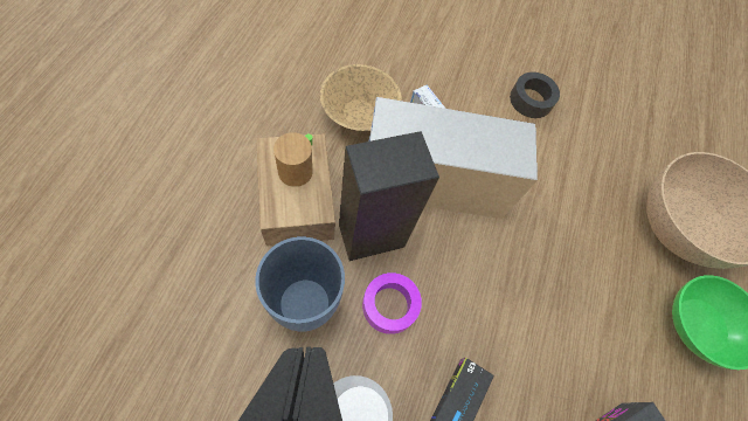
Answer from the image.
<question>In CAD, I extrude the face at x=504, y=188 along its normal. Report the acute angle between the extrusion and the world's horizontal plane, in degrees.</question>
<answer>0</answer>
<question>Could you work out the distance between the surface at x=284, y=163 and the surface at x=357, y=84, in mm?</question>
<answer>165</answer>
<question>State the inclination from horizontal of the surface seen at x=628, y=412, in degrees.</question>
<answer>89</answer>
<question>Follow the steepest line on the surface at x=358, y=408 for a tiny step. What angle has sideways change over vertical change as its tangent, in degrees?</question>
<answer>90</answer>
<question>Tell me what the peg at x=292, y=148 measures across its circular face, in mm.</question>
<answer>31</answer>
